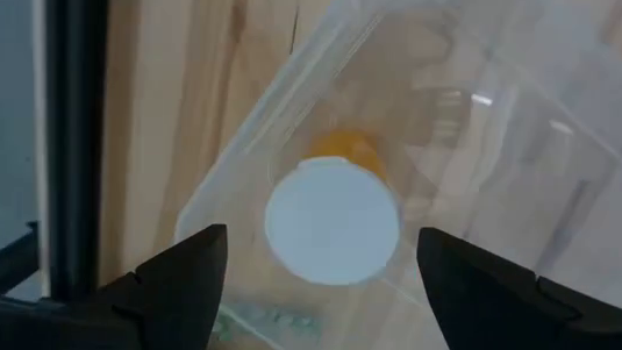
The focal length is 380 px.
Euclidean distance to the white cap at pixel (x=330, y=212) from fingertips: 12 mm
